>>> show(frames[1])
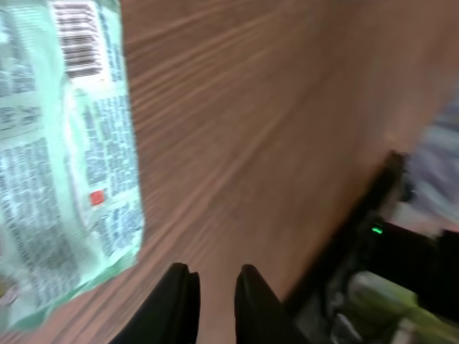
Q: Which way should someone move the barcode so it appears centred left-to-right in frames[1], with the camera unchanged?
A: right
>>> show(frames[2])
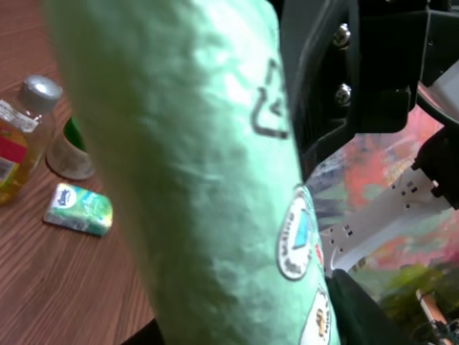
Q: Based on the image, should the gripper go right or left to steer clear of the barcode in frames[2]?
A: right
